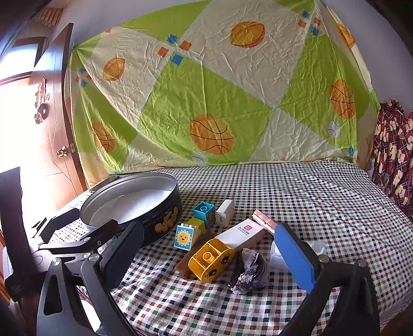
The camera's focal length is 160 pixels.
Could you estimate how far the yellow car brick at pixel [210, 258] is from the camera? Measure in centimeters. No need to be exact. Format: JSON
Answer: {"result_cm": 19}
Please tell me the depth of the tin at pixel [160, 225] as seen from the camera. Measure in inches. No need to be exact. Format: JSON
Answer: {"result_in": 11}
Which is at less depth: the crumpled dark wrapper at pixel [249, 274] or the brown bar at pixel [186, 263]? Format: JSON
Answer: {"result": "crumpled dark wrapper"}
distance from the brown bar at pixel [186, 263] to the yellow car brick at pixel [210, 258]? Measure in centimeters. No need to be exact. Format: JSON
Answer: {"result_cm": 4}
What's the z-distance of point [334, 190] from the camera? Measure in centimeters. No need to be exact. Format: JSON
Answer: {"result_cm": 34}
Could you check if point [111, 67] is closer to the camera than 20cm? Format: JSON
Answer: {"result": false}
